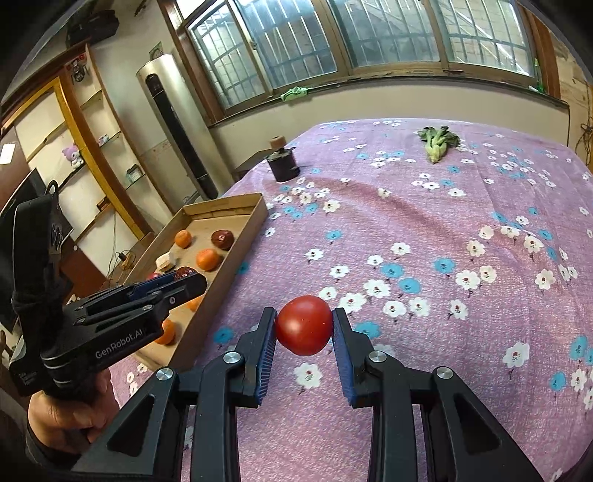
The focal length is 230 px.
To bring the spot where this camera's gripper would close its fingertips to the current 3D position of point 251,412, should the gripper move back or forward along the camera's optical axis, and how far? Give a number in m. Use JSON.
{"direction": "forward", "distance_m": 0.031}

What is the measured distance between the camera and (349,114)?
3.908 feet

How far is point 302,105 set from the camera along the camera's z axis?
1289 millimetres

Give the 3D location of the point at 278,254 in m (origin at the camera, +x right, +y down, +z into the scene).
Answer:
(-0.032, -0.001, 0.299)

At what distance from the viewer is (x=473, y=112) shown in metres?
0.76

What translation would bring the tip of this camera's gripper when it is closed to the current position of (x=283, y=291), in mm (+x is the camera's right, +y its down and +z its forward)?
(-22, 3, 121)

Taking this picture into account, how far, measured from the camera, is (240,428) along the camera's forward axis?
149mm

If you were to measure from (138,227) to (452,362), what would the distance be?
2.22 meters

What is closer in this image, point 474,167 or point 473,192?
point 473,192

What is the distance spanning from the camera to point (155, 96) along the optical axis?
1.20m

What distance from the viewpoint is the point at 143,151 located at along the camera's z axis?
154.7 cm

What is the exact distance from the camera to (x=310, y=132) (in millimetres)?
680

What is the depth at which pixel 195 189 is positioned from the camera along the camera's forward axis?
2058 mm

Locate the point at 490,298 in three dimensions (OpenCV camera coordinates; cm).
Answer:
(17.5, 4.0, 15.6)

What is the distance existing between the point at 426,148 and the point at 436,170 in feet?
0.23

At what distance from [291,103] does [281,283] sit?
1.51 m

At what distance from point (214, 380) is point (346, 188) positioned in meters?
0.33

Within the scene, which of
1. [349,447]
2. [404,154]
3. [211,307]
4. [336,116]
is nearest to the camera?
[349,447]

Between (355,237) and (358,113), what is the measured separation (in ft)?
4.07

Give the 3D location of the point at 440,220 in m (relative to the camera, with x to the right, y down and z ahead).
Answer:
(0.155, -0.039, 0.222)

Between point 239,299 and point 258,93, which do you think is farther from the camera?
point 258,93

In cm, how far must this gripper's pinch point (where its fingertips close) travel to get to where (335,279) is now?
11.6

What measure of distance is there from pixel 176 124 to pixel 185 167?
1.389ft

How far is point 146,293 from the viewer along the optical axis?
6.32 inches

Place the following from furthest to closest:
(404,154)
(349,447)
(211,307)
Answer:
(404,154), (211,307), (349,447)

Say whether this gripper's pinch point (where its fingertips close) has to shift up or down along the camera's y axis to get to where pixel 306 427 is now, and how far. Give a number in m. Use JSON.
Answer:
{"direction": "down", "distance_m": 0.098}

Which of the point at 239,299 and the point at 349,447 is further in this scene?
the point at 239,299
